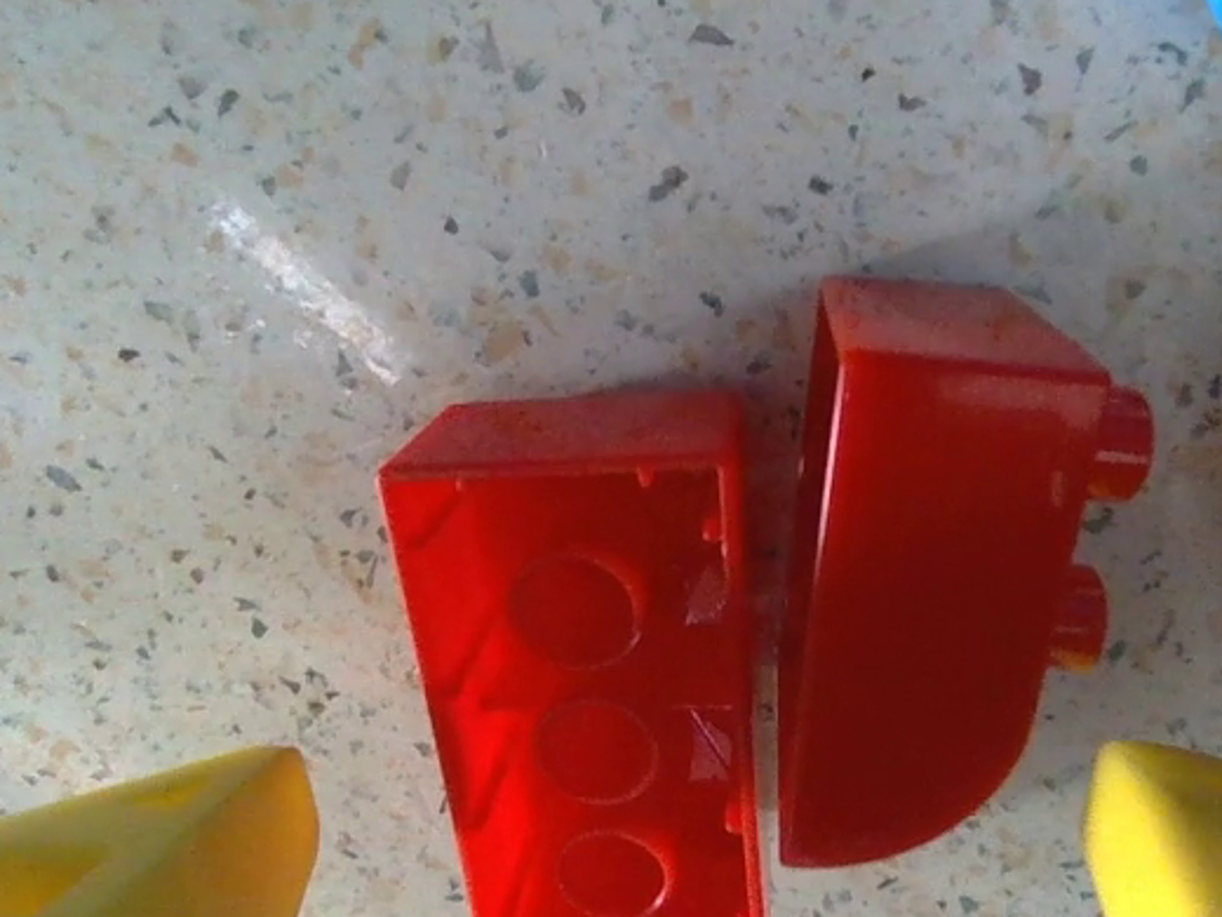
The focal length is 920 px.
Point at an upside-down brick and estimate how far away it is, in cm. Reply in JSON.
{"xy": [598, 781], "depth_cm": 9.2}
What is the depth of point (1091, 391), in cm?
6.5
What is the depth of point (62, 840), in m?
0.070
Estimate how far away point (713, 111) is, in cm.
9.0
